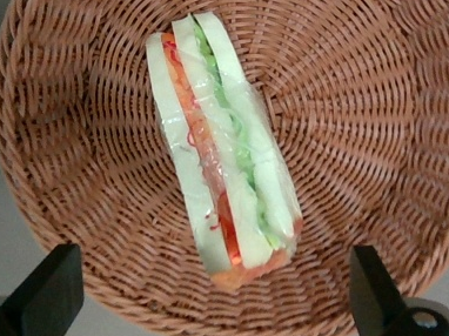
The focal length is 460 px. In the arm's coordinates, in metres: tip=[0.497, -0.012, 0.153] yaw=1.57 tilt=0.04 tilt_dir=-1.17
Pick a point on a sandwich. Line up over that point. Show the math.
Sandwich: pixel (220, 154)
Going straight down, the gripper lands at: (228, 208)
Offset right in the picture ≈ -0.005 m
Offset up in the picture ≈ 0.019 m
Picture right, in the arm's axes = (cos(yaw), sin(yaw)) = (cos(1.57), sin(1.57)) = (0.001, 1.000)
Picture up, in the arm's axes = (-sin(yaw), cos(yaw)) = (-1.000, 0.001)
Move = offset right × picture right + offset up × picture up = -0.005 × (0.001, 1.000) + 0.019 × (-1.000, 0.001) = (-0.019, -0.005) m
Goal = tip + move = (0.497, -0.012) + (-0.019, -0.005) = (0.478, -0.017) m
Distance to move = √((-0.019)² + (-0.005)²) = 0.01965 m
Lined up already (within 0.02 m)? 0.01965 < 0.02, so yes
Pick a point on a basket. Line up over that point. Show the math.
Basket: pixel (381, 53)
Going straight down, the gripper lands at: (228, 208)
Offset right in the picture ≈ 0.089 m
Offset up in the picture ≈ 0.061 m
Picture right, in the arm's axes = (cos(yaw), sin(yaw)) = (cos(1.57), sin(1.57)) = (0.001, 1.000)
Picture up, in the arm's axes = (-sin(yaw), cos(yaw)) = (-1.000, 0.001)
Move = offset right × picture right + offset up × picture up = 0.089 × (0.001, 1.000) + 0.061 × (-1.000, 0.001) = (-0.061, 0.089) m
Goal = tip + move = (0.497, -0.012) + (-0.061, 0.089) = (0.436, 0.077) m
Distance to move = √((-0.061)² + 0.089²) = 0.108 m
Lined up already (within 0.02 m)? 0.108 ≥ 0.02, so no
